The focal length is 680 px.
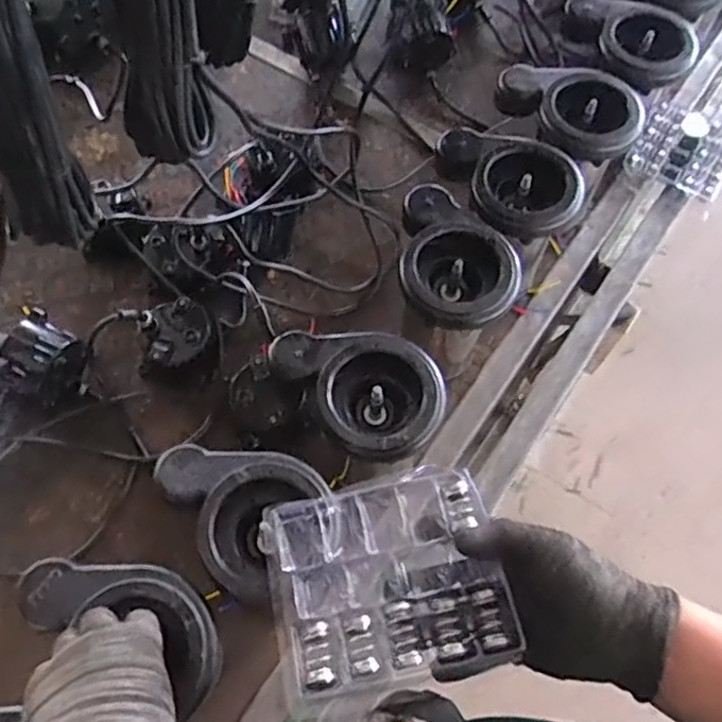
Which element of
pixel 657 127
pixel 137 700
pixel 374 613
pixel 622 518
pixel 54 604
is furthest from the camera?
pixel 622 518

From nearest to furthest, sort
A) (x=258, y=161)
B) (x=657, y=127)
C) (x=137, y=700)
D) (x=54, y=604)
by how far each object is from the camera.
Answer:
(x=137, y=700), (x=54, y=604), (x=258, y=161), (x=657, y=127)

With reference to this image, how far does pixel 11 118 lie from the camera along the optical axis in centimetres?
38.8

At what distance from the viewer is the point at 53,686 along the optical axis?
431mm

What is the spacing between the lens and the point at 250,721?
68.7 centimetres

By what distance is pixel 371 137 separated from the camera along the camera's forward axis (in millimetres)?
1018

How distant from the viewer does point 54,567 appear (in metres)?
0.55

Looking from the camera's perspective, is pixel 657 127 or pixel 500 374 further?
pixel 657 127

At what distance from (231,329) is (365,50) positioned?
0.49m

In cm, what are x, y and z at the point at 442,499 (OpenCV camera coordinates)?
(6.1, 10.4, 52.0)

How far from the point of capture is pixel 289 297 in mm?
890

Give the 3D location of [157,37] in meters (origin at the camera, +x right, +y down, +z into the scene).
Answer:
(-0.139, -0.221, 0.450)

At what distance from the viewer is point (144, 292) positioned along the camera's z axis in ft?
2.86

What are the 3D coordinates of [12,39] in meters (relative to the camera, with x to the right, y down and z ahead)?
(-0.189, -0.174, 0.355)

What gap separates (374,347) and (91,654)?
0.34 m

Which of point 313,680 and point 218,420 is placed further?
point 218,420

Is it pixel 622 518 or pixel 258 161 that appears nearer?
pixel 258 161

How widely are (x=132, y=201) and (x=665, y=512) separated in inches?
55.23

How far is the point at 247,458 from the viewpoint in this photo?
0.60m

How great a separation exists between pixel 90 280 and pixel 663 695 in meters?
0.77

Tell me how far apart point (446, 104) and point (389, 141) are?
113 millimetres

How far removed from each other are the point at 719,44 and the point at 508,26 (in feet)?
1.18

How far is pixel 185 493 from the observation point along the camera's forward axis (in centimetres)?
57.3
